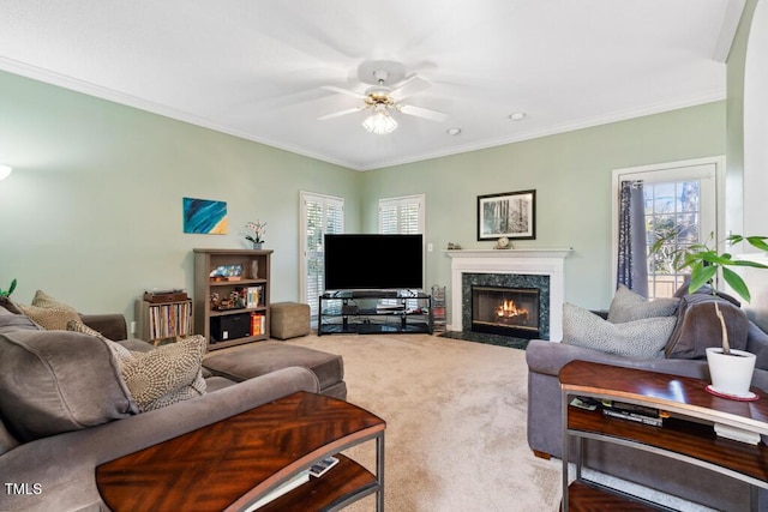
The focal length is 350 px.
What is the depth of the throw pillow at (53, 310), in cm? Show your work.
Endpoints: (17, 305), (80, 321)
Actual size ≈ 39.3 cm
Size in the image = √((80 − 17)² + (321 − 305)²) = 65 px
Distance from the camera = focal length × actual size / size in the image = 350 × 39.3 / 65 = 211.6 cm
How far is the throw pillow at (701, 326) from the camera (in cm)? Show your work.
Endpoints: (673, 329), (748, 329)
Actual size ≈ 33.9 cm
Size in the image = 748 − 673 = 75 px
Distance from the camera = focal length × actual size / size in the image = 350 × 33.9 / 75 = 158.2 cm
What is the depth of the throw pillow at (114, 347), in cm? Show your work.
Endpoints: (73, 319), (129, 363)
Actual size ≈ 27.6 cm
Size in the image = √((129 − 73)² + (363 − 319)²) = 71 px
Distance from the camera = focal length × actual size / size in the image = 350 × 27.6 / 71 = 136.1 cm
